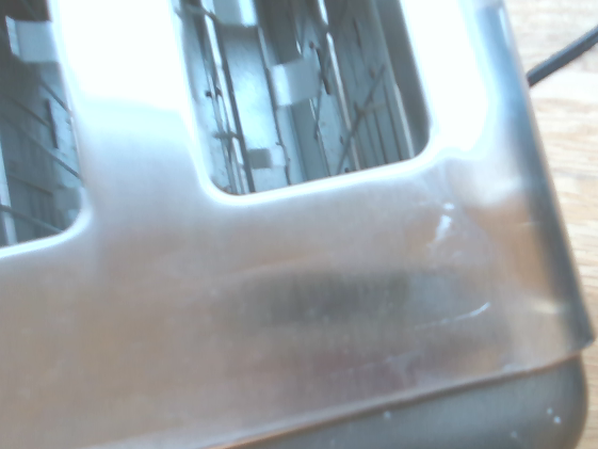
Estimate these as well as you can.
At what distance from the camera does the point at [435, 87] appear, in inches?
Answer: 4.0 in
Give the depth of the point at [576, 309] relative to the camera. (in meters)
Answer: 0.102 m
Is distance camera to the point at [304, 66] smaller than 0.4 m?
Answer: yes
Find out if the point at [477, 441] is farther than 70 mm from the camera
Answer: yes
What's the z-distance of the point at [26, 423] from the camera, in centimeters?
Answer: 9.2 cm
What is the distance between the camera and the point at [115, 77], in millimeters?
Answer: 98 mm
